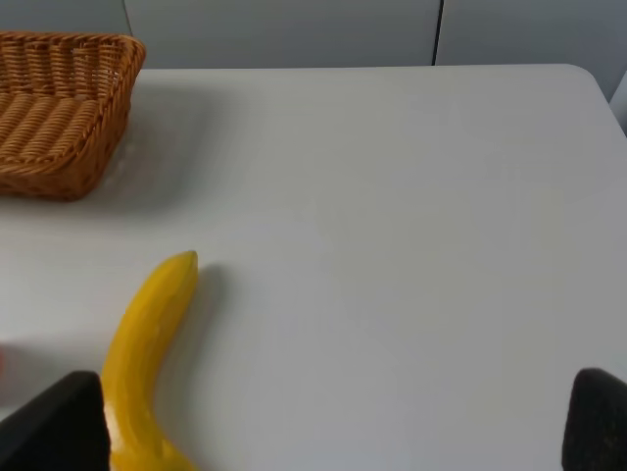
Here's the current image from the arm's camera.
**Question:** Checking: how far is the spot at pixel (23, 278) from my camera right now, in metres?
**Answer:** 0.47

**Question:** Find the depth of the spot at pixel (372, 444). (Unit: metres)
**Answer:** 0.38

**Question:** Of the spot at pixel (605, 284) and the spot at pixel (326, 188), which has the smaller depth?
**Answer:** spot at pixel (605, 284)

